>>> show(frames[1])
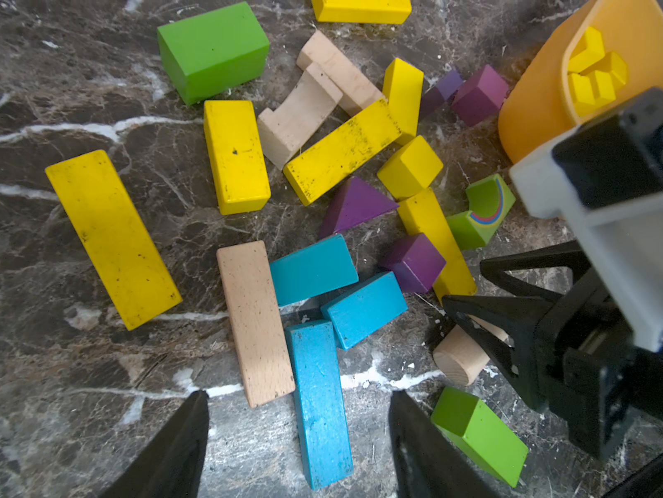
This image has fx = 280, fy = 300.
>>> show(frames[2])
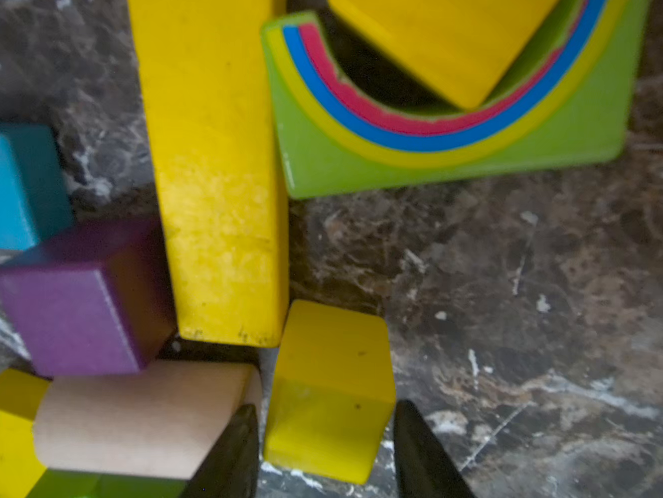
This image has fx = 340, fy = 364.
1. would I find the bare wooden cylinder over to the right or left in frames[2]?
left
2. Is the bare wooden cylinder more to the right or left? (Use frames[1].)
right
